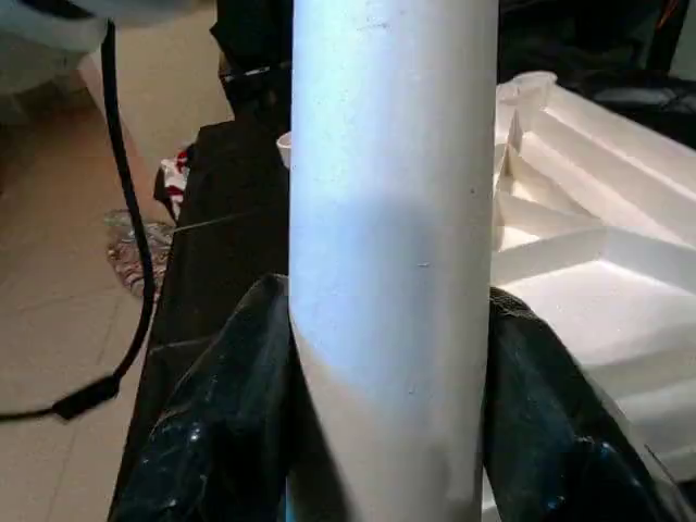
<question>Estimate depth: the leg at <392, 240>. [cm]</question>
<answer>7.3</answer>
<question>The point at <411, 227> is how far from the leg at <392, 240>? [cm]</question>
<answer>0.4</answer>
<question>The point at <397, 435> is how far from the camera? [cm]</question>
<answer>7.5</answer>
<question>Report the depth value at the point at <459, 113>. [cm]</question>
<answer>7.4</answer>
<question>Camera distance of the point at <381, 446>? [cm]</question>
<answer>7.5</answer>
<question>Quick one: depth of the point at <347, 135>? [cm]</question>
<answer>7.4</answer>
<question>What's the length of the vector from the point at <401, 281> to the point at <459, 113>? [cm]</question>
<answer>3.1</answer>
